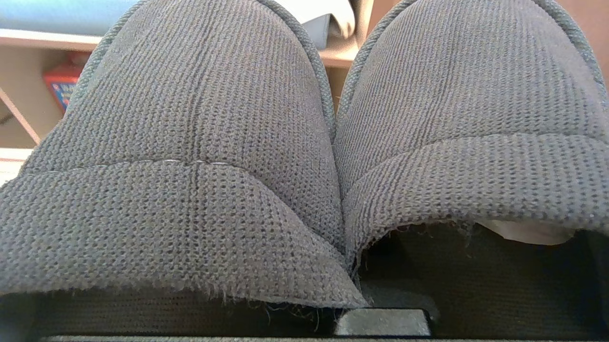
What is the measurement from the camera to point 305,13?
55.8cm

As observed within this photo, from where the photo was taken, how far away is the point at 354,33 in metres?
0.625

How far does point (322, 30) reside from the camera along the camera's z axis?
0.584m
